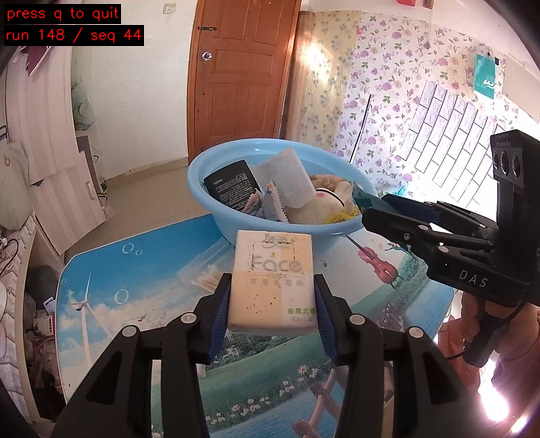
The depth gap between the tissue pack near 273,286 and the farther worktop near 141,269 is 123 millimeters.
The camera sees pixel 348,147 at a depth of 1442 millimeters.
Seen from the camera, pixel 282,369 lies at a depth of 164 millimeters.
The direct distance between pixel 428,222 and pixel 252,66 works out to 1721 millimeters.
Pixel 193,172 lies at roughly 238 millimeters from the camera.
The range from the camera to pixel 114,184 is 1212 millimeters.
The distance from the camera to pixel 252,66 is 1287 millimeters.
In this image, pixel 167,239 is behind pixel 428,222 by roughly 124 millimeters.
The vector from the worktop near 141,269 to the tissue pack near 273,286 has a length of 210 millimeters.
